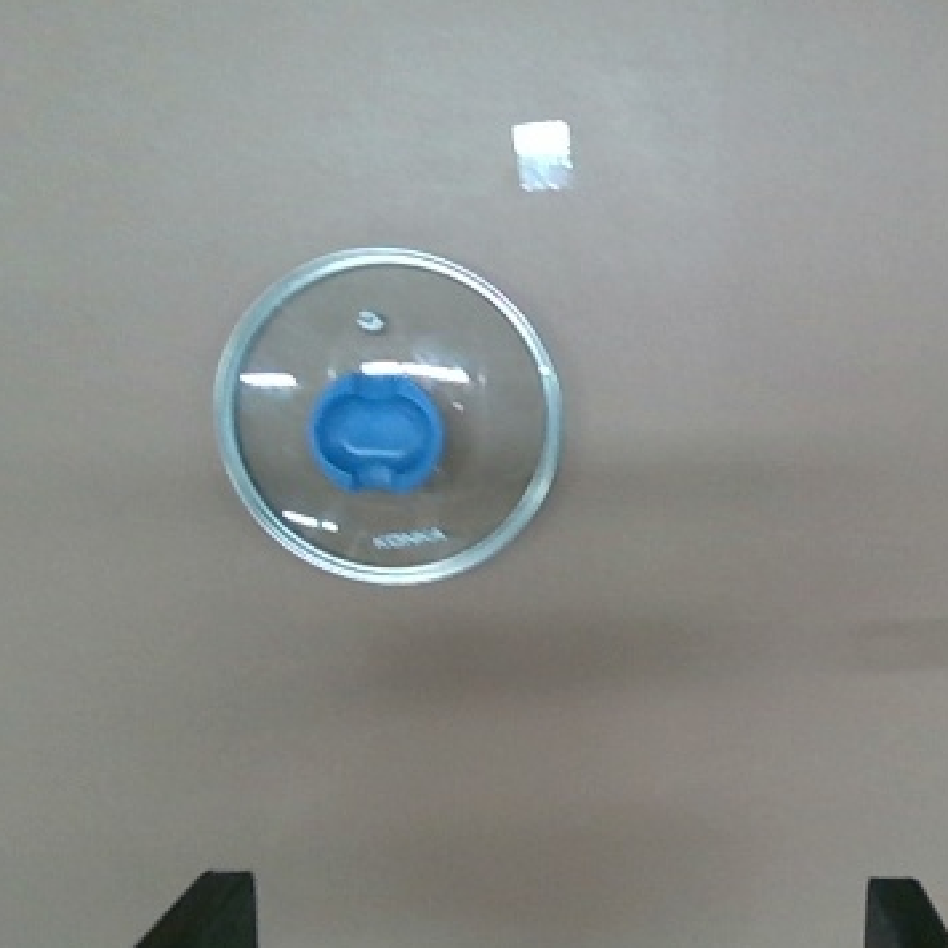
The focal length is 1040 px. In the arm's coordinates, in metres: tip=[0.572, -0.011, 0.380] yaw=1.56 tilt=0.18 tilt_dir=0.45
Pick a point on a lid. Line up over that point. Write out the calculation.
Lid: pixel (390, 408)
Where the gripper would land: (550, 443)
Offset right in the image ~ -0.075 m
Offset up in the image ~ 0.027 m
Image right, in the arm's axes = (cos(yaw), sin(yaw)) = (cos(1.56), sin(1.56)) = (0.011, 1.000)
Image up, in the arm's axes = (-sin(yaw), cos(yaw)) = (-1.000, 0.011)
Move = offset right * image right + offset up * image up = -0.075 * (0.011, 1.000) + 0.027 * (-1.000, 0.011) = (-0.028, -0.075) m
Target = tip + move = (0.572, -0.011) + (-0.028, -0.075) = (0.544, -0.086) m
Distance to move = sqrt((-0.028)**2 + (-0.075)**2) = 0.080 m
Lined up already (within 0.02 m)? 0.080 >= 0.02, so no
